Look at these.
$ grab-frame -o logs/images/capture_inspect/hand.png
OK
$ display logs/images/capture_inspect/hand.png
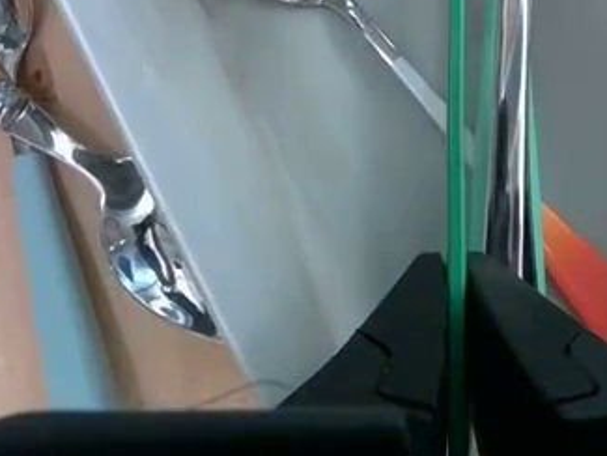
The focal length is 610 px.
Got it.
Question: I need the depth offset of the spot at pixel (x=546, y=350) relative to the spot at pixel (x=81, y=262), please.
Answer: about -11.1 cm

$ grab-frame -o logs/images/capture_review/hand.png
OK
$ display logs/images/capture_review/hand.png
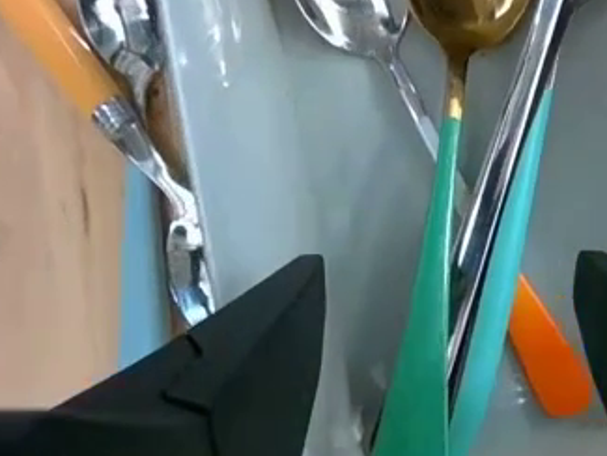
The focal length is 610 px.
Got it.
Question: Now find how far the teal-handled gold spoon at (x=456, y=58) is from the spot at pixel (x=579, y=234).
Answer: about 6.3 cm

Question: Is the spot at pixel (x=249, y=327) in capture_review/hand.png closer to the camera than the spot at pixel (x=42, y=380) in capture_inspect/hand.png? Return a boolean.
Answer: true

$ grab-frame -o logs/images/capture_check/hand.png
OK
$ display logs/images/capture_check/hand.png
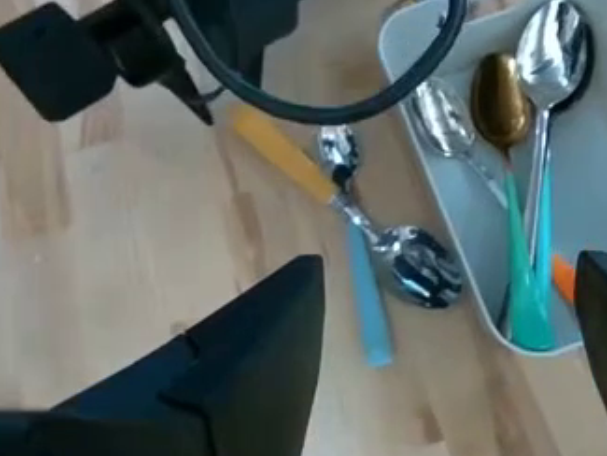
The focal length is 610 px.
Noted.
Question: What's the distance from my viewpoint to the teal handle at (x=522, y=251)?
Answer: about 30.8 cm

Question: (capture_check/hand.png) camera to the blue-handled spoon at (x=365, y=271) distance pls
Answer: about 36.3 cm

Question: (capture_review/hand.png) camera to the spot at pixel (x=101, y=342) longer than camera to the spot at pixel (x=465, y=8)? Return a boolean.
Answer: true

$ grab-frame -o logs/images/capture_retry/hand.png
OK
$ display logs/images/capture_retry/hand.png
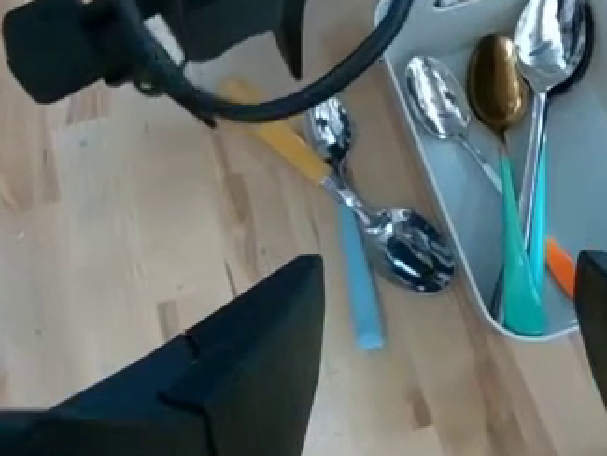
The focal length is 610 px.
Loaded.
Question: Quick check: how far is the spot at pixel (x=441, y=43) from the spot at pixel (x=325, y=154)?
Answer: about 9.8 cm

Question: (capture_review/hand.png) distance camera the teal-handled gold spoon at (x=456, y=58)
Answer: about 16.3 cm

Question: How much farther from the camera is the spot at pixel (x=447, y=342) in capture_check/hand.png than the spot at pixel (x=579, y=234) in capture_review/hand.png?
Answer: 17.7 cm

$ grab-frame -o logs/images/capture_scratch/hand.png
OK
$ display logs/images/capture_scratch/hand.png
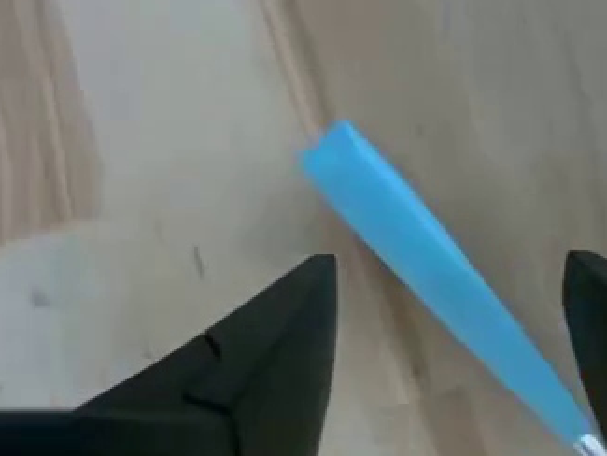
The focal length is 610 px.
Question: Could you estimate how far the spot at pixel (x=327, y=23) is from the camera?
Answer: about 14.5 cm

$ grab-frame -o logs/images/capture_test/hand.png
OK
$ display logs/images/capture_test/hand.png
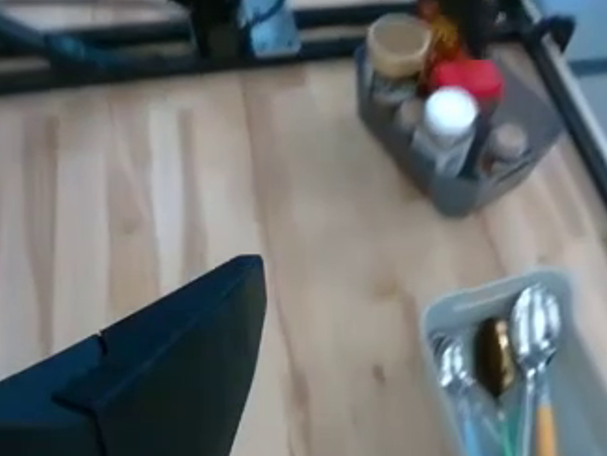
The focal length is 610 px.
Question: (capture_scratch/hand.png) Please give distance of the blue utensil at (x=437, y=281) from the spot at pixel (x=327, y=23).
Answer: about 6.7 cm

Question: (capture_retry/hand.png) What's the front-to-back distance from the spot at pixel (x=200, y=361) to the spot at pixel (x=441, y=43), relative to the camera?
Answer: about 28.7 cm

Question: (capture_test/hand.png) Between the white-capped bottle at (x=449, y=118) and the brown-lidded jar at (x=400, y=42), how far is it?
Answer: about 11.0 cm

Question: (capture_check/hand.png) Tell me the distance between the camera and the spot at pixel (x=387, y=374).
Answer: about 35.0 cm

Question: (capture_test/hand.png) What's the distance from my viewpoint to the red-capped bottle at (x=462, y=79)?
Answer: about 57.0 cm

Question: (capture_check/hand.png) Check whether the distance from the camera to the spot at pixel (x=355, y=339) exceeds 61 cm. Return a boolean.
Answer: false

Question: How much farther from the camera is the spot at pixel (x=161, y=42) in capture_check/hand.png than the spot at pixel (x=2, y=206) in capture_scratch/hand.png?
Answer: 15.0 cm

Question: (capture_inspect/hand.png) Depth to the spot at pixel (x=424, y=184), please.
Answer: about 16.0 cm

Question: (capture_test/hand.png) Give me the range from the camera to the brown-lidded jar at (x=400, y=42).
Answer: about 58.3 cm

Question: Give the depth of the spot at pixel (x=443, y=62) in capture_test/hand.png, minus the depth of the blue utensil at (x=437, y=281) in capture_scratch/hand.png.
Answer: 44.9 cm

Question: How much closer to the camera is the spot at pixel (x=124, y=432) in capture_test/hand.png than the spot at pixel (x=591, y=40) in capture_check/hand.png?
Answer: 26.9 cm

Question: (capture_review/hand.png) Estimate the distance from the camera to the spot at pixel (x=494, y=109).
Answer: about 16.9 cm

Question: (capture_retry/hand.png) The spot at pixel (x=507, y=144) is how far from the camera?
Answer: about 34.5 cm

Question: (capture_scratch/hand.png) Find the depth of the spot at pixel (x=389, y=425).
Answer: about 14.5 cm

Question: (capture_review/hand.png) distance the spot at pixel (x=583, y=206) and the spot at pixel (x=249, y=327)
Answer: about 12.9 cm

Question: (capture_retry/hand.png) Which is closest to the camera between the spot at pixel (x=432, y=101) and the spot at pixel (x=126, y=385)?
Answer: the spot at pixel (x=126, y=385)

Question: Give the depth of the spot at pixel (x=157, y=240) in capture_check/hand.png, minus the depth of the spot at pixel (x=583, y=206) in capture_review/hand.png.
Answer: 22.6 cm

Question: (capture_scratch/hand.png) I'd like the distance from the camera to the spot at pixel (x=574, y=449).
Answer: about 13.6 cm

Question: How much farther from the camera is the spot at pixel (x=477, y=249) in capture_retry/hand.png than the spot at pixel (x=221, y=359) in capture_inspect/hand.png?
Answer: 17.3 cm

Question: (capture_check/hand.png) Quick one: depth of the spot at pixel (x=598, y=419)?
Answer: about 32.1 cm

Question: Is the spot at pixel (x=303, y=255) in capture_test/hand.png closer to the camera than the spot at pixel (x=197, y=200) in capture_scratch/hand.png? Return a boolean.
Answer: false

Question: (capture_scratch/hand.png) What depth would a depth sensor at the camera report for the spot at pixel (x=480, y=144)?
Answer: about 13.8 cm

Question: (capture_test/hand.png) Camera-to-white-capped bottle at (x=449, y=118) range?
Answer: about 52.4 cm

